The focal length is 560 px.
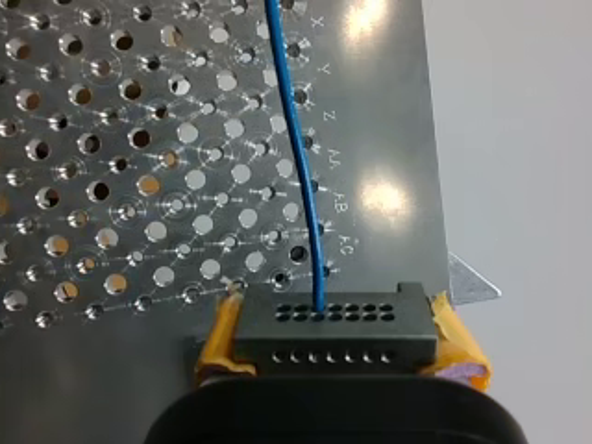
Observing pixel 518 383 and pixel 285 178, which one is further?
pixel 518 383

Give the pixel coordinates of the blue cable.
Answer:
[302, 158]

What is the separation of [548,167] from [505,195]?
0.094 feet

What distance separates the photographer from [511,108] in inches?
11.30

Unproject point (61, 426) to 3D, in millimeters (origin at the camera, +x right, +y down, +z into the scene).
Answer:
(-101, 88, 245)

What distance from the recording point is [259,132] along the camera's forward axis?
9.75 inches

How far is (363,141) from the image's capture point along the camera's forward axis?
0.255m

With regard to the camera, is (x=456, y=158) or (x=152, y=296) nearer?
(x=152, y=296)

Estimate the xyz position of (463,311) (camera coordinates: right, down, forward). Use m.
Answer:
(0.089, 0.048, 0.290)

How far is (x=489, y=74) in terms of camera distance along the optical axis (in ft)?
0.931

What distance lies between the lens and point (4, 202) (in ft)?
0.772

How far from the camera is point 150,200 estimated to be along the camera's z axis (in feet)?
0.798

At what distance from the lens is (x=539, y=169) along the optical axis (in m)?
0.292

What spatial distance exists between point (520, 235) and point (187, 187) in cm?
17.5

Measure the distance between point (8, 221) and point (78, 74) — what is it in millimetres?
66

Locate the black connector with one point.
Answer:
[333, 328]

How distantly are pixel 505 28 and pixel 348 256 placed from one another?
14.3 cm

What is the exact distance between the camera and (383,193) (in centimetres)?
25.9

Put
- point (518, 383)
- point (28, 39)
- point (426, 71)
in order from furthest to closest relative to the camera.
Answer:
1. point (518, 383)
2. point (426, 71)
3. point (28, 39)
